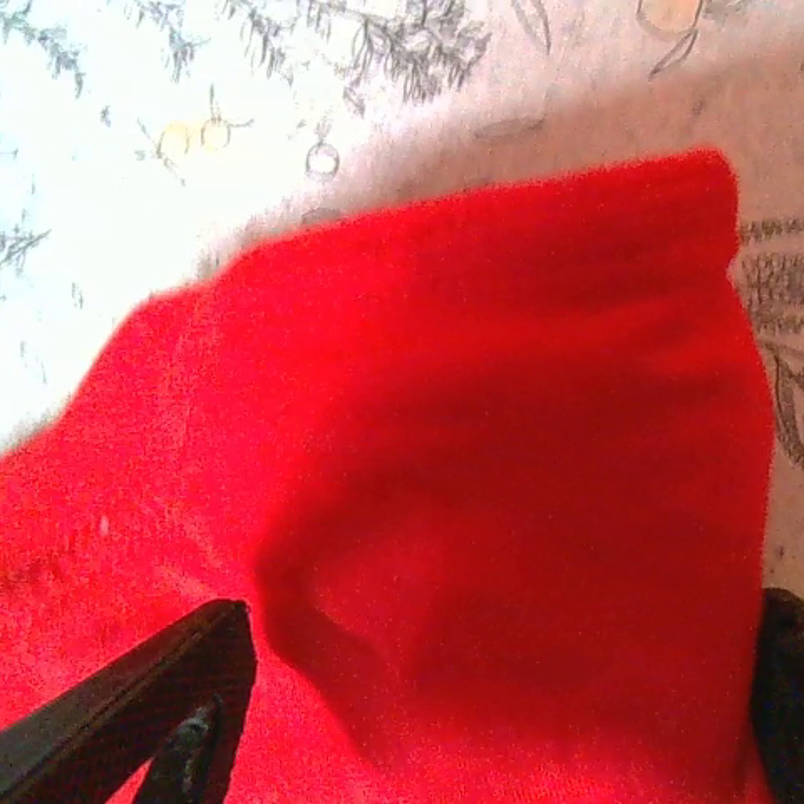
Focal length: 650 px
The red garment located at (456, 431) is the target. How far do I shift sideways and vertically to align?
Left 6 millimetres, then up 24 millimetres

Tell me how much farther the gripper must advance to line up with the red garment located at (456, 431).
16 millimetres

